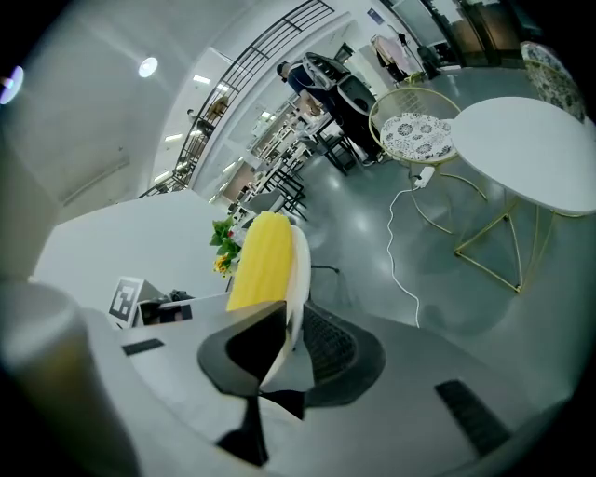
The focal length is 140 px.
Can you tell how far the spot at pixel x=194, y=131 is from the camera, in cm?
336.1 cm
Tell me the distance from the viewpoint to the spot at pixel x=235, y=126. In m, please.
3.417 m
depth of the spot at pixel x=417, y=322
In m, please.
0.523 m
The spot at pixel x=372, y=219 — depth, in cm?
114.0 cm
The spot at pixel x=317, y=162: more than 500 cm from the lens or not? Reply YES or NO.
NO
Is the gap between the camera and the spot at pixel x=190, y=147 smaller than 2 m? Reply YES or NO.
NO
